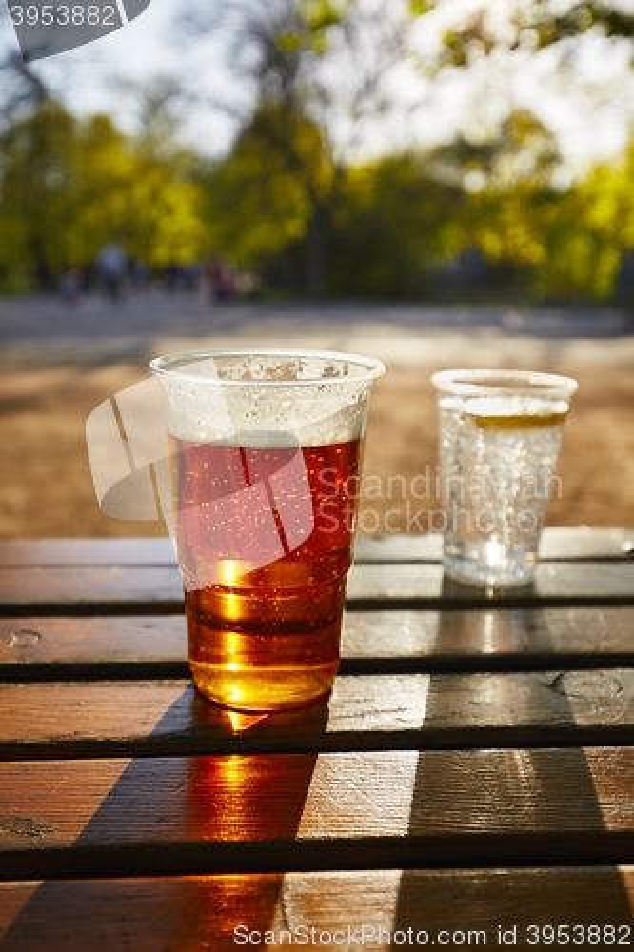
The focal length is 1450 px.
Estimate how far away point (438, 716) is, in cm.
56.5
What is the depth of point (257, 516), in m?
0.555
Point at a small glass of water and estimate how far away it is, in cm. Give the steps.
Pixel: (497, 469)
Endpoints: (486, 587), (507, 370)
Span in pixels = √((507 - 486)² + (587 - 370)²) = 218 px
Real span ≈ 11.1 cm
Depth = focal length · real span / span in pixels = 1450 · 11.1 / 218 = 73.8 cm
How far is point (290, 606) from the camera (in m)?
0.563
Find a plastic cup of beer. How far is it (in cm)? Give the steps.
Pixel: (265, 515)
Endpoints: (261, 709), (265, 351)
Span in pixels = √((265 - 261)² + (709 - 351)²) = 358 px
Real span ≈ 13.9 cm
Depth = focal length · real span / span in pixels = 1450 · 13.9 / 358 = 56.3 cm
